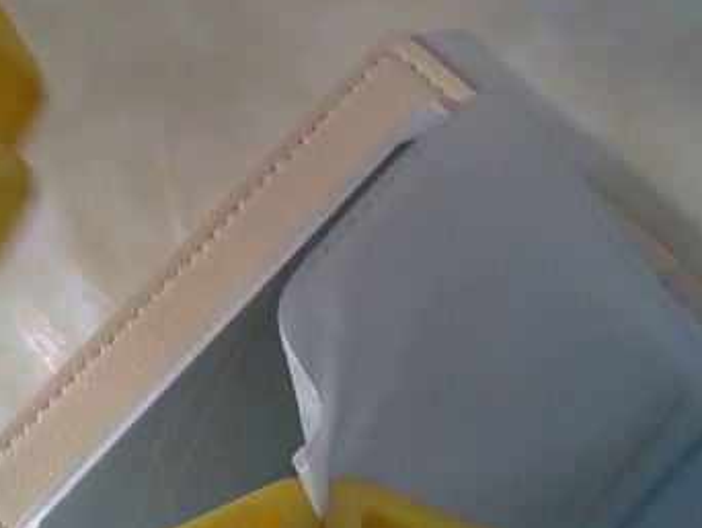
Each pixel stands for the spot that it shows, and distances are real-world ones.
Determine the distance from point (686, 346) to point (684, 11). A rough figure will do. 52 millimetres
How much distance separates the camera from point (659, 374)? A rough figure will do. 119 millimetres
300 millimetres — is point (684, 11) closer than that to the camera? yes
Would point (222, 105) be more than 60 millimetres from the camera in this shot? yes
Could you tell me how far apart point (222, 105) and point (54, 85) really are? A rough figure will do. 33 millimetres
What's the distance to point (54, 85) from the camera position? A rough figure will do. 145 millimetres
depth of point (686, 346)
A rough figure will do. 119 millimetres
